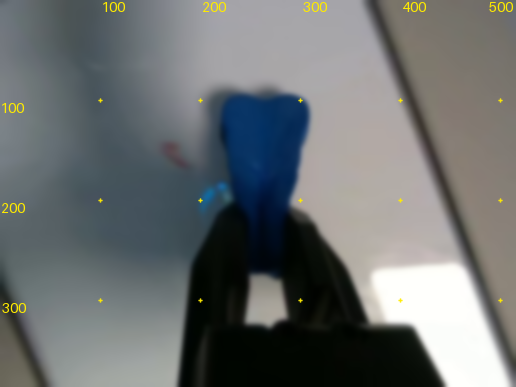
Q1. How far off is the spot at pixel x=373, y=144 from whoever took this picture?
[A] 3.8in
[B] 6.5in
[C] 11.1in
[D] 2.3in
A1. [B] 6.5in

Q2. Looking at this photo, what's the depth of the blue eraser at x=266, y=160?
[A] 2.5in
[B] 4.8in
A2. [B] 4.8in

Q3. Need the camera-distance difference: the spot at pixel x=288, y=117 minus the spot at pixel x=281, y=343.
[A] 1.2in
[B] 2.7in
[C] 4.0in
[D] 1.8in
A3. [B] 2.7in

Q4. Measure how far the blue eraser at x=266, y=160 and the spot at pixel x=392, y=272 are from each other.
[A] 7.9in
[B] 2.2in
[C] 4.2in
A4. [C] 4.2in

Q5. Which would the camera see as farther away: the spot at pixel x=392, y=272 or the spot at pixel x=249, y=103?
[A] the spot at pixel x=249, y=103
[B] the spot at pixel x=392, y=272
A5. [B] the spot at pixel x=392, y=272

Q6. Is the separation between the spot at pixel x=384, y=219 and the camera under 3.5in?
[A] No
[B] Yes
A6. [A] No

